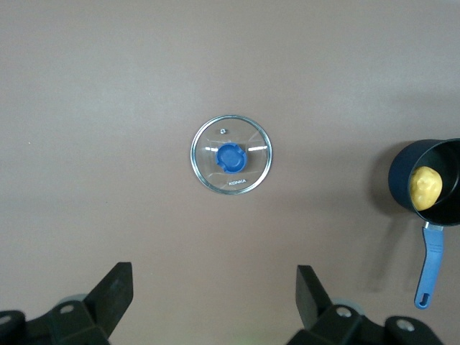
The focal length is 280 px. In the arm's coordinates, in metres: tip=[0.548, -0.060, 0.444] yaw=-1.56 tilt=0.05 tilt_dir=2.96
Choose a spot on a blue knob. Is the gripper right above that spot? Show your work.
Blue knob: pixel (231, 157)
Going straight down, the gripper lands at: (229, 176)
Gap right in the picture ≈ 0.004 m
Gap up in the picture ≈ 0.046 m
Picture right, in the arm's axes = (cos(yaw), sin(yaw)) = (cos(-1.56), sin(-1.56)) = (0.011, -1.000)
Picture up, in the arm's axes = (-sin(yaw), cos(yaw)) = (1.000, 0.011)
Move = gap right · picture right + gap up · picture up = 0.004 · (0.011, -1.000) + 0.046 · (1.000, 0.011) = (0.046, -0.003) m
Target = tip + move = (0.548, -0.060) + (0.046, -0.003) = (0.594, -0.063) m
Length of the move = √(0.046² + (-0.003)²) = 0.046 m
Lined up (within 0.02 m)? 0.046 ≥ 0.02, so no
